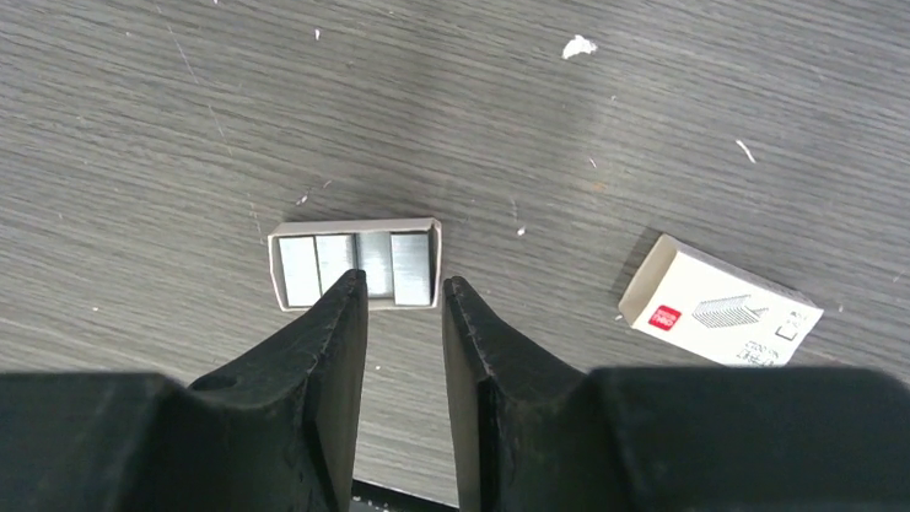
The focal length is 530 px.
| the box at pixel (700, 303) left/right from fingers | 4 in right |
